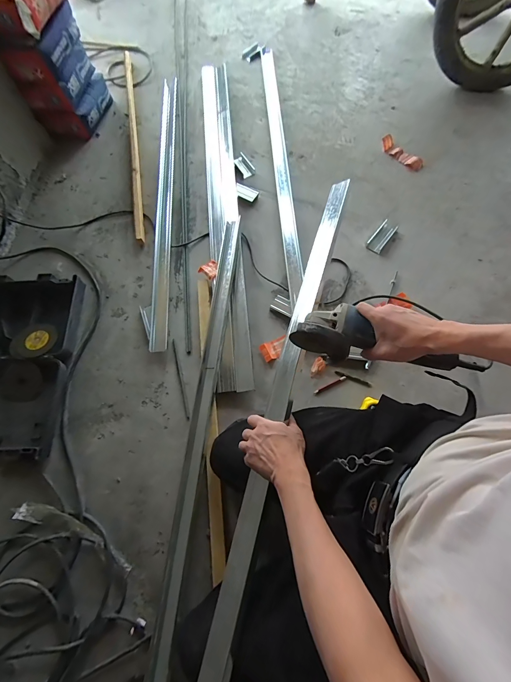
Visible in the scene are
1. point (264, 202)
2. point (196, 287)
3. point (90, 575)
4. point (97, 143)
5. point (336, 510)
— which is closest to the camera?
point (336, 510)

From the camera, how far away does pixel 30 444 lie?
0.738m

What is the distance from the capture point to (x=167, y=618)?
600 mm

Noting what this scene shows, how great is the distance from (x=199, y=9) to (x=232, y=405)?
183.9 cm

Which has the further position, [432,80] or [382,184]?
[432,80]

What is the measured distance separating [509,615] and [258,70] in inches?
65.08

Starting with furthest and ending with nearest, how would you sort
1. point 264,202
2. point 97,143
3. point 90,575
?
1. point 97,143
2. point 264,202
3. point 90,575

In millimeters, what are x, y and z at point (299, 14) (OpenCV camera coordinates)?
(201, -1478, 1355)

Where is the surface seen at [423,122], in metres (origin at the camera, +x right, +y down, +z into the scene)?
(0.632, -0.823, 1.129)

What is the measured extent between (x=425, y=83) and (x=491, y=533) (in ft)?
5.188

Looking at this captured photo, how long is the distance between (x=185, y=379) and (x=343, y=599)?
1.948 feet

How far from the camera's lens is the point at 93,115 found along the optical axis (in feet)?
3.609

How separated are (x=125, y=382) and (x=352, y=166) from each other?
104.3cm

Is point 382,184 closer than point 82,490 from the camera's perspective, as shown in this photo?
No

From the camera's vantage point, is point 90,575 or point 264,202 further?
point 264,202

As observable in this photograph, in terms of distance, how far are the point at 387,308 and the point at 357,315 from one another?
0.153ft

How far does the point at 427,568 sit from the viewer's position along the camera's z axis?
0.287 m

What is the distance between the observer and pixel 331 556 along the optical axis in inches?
14.07

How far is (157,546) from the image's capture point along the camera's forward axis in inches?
26.25

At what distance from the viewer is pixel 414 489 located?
1.162 feet

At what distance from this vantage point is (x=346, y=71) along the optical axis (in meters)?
1.238

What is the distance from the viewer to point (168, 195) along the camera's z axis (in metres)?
1.026

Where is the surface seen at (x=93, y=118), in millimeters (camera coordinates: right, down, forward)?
(-594, -816, 1102)
